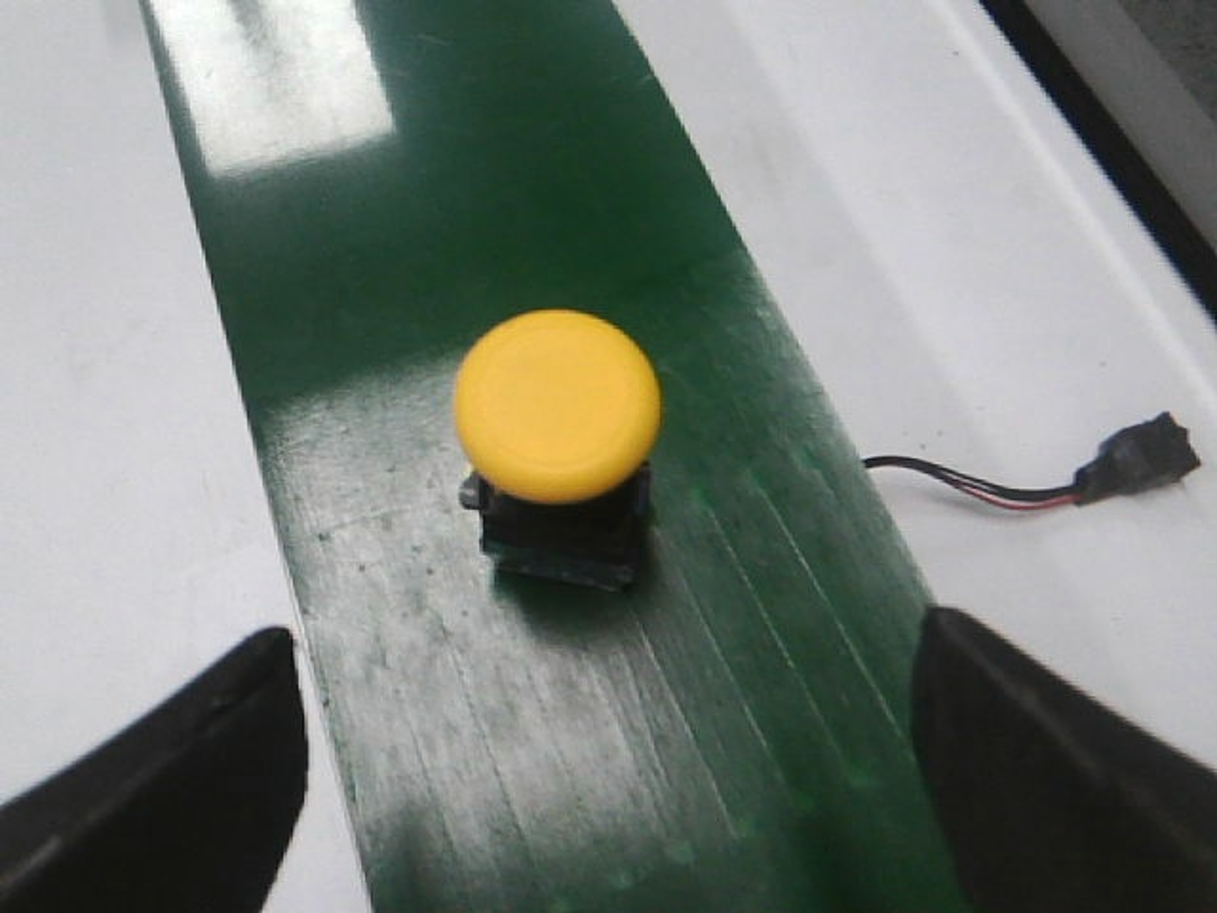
The true width of the yellow button at [556, 388] is 36 mm.
Seen from the camera, the yellow button at [556, 388] lies at a depth of 163 mm.
